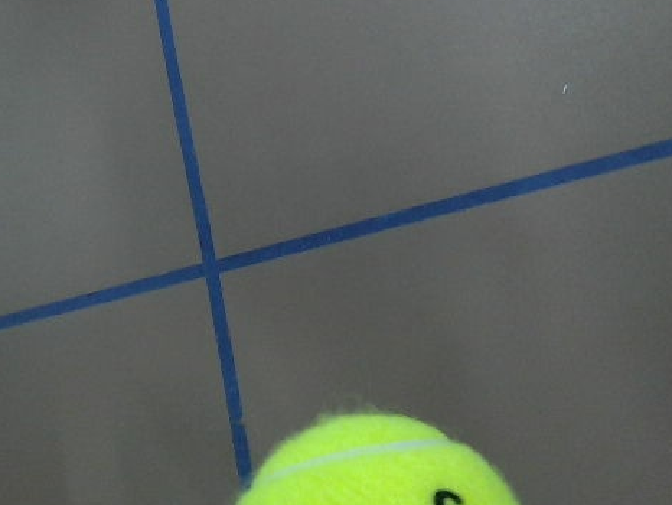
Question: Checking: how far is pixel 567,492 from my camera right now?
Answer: about 0.38 meters

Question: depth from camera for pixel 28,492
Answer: about 0.47 meters

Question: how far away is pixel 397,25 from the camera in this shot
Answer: about 0.44 meters

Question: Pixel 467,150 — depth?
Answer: about 0.42 meters

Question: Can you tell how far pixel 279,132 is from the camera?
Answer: about 0.45 meters

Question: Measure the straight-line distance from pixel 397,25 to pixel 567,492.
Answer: about 0.30 meters

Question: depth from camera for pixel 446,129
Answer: about 0.42 meters

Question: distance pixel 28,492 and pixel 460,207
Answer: about 0.36 meters

